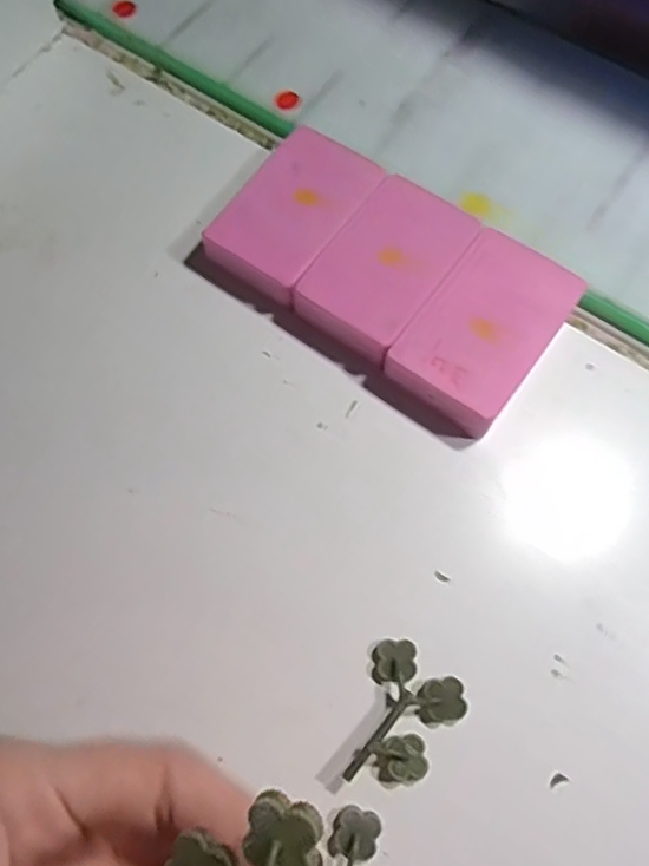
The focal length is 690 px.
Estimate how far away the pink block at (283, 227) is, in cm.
27.2
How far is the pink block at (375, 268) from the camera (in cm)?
26.2
